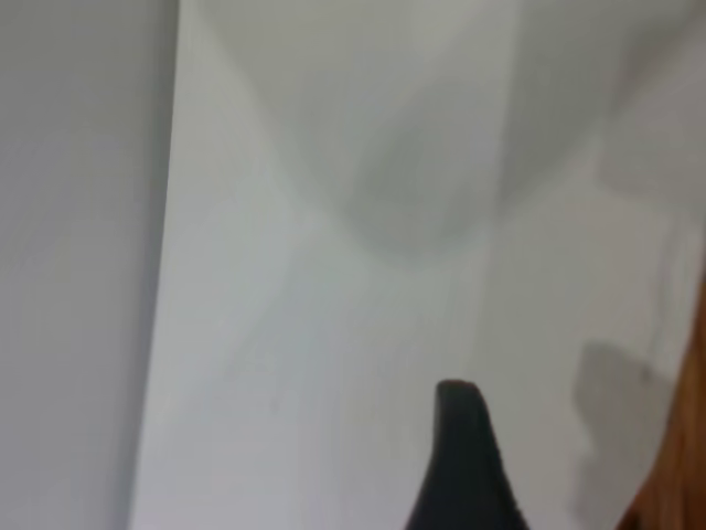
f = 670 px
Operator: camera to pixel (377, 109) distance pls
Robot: 0.29 m
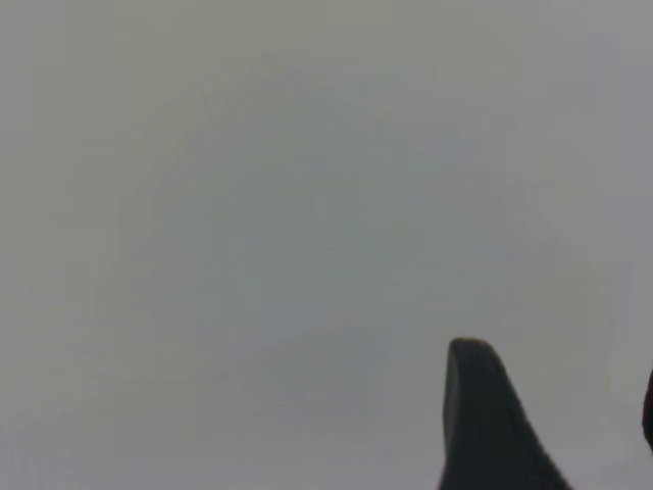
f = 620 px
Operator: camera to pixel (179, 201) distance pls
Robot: 0.33 m
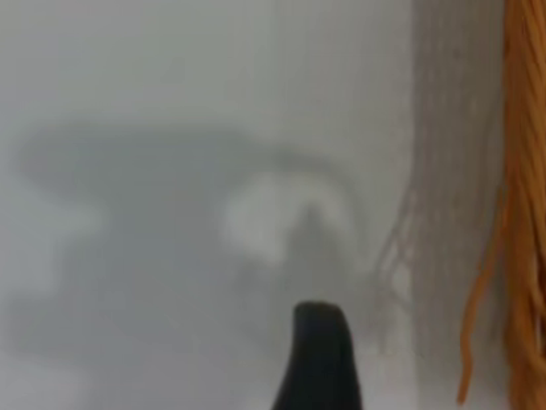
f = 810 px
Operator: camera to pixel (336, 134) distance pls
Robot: 0.36 m
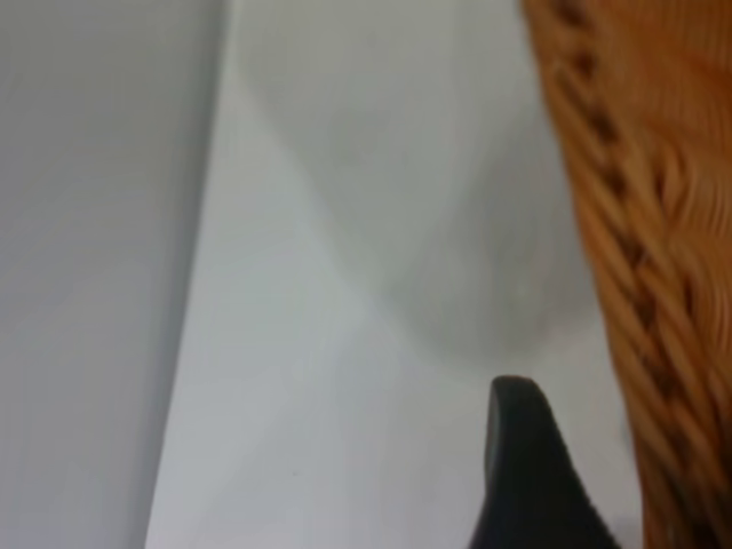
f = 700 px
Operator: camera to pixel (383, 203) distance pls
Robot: 0.31 m
